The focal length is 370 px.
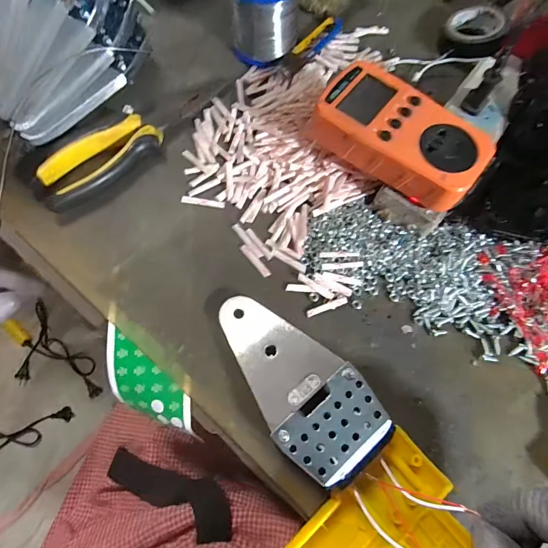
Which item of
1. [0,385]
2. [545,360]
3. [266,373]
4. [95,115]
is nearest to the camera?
[266,373]

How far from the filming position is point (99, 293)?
282 millimetres

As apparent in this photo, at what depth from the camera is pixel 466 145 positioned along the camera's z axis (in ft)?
0.86

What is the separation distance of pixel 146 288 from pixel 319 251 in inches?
5.52

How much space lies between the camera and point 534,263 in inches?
11.24

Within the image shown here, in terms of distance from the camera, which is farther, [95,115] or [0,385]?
[0,385]

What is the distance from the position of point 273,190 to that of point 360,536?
10.09 inches

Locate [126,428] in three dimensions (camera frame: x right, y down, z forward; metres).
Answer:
(-0.165, 0.172, 0.412)

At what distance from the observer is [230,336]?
0.27 meters

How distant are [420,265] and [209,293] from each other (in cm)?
17.0

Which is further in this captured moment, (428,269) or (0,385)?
(0,385)

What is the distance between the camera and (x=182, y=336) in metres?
0.28

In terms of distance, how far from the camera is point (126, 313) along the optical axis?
280 millimetres

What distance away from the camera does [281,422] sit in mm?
241

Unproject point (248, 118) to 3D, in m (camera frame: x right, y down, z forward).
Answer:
(-0.023, -0.138, 0.327)

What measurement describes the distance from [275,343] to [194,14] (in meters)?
0.36

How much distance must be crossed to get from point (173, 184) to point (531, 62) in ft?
1.21

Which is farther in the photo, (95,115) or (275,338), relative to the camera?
(95,115)

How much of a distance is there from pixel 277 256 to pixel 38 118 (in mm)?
224

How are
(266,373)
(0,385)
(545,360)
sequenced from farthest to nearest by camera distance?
(0,385) > (545,360) > (266,373)

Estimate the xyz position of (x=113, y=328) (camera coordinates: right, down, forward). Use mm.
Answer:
(-121, 41, 277)

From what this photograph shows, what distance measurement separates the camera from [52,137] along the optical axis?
0.32m

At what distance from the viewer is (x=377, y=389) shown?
27.7 cm
